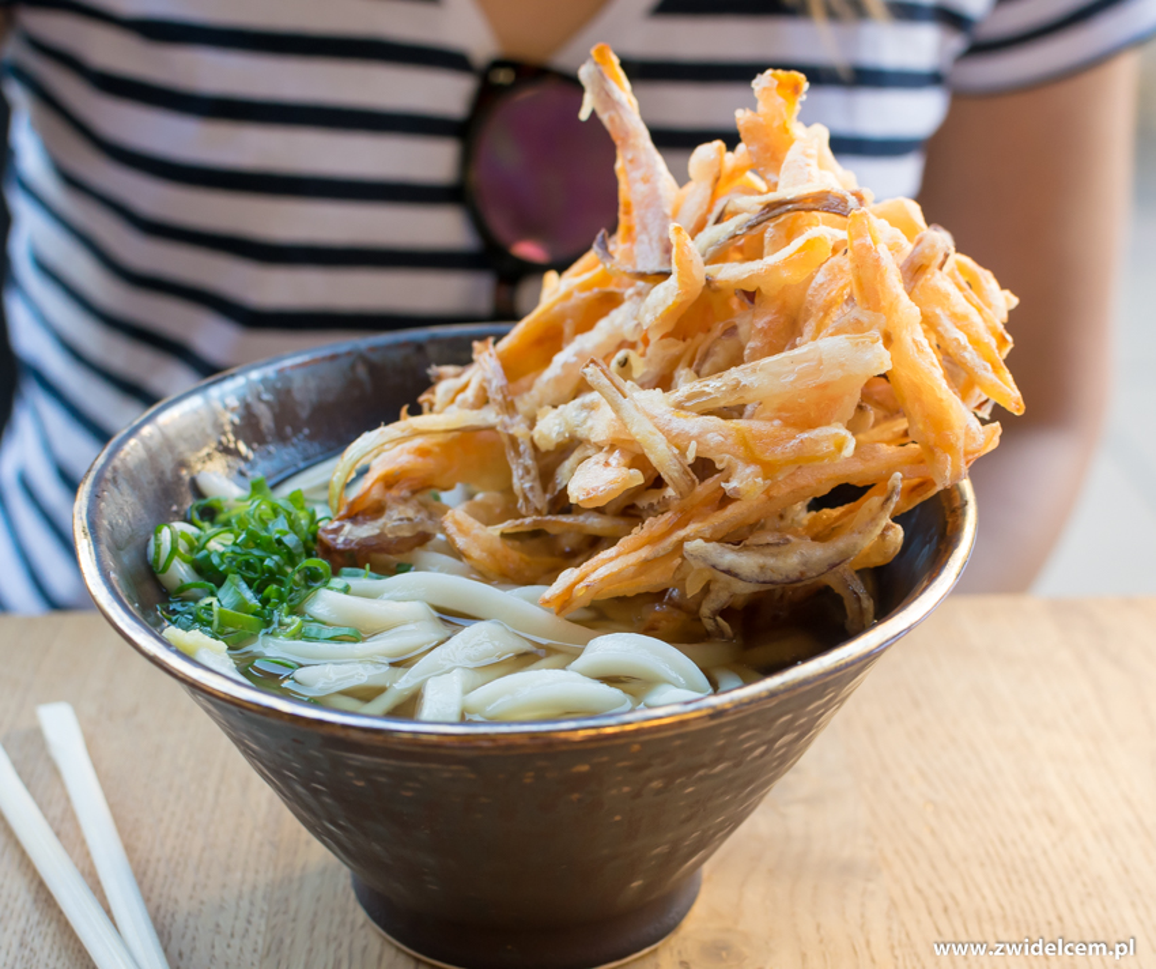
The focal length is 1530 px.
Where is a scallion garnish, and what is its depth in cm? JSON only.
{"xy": [249, 568], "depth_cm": 33.2}
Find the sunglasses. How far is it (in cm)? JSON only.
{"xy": [533, 174], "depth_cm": 50.7}
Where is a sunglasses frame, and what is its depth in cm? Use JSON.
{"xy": [475, 124], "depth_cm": 50.7}
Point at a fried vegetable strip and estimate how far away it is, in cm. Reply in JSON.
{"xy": [910, 355], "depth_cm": 28.5}
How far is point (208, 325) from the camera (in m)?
0.541
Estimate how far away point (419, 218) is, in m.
0.527
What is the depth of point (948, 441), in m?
0.287
